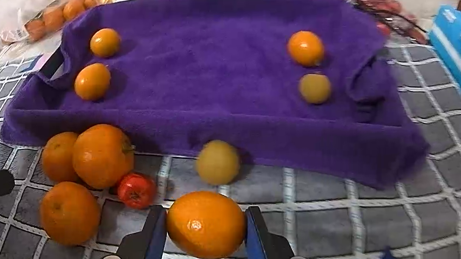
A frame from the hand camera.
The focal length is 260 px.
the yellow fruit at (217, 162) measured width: 2.7 cm
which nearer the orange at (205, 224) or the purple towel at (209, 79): the orange
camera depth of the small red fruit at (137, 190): 15.6 cm
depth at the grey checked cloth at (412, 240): 11.7 cm
